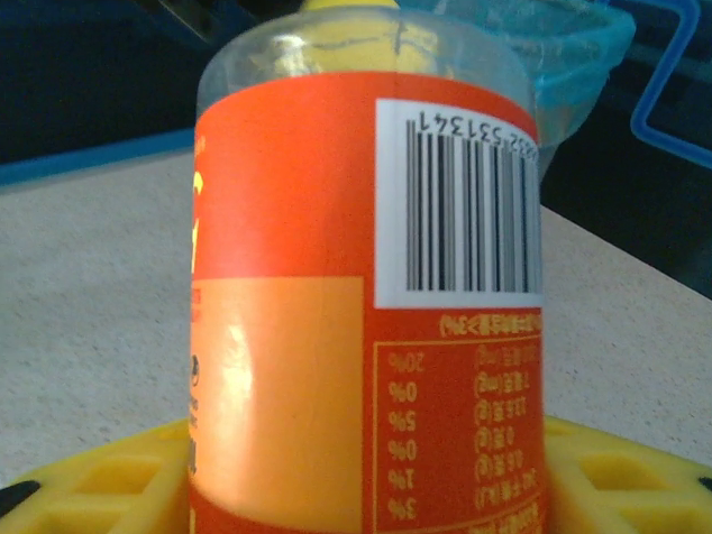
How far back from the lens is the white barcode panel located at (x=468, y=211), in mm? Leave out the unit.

58

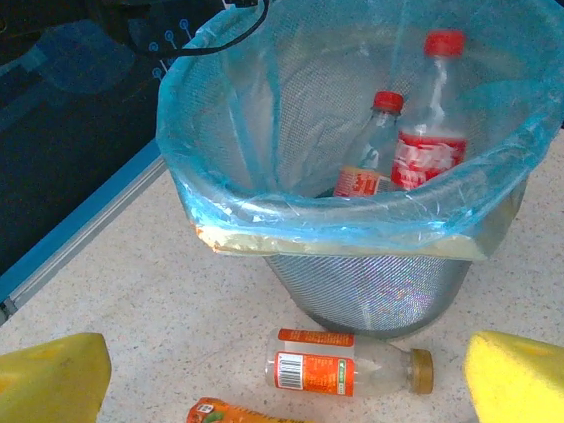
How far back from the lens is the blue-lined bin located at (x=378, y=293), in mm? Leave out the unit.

299

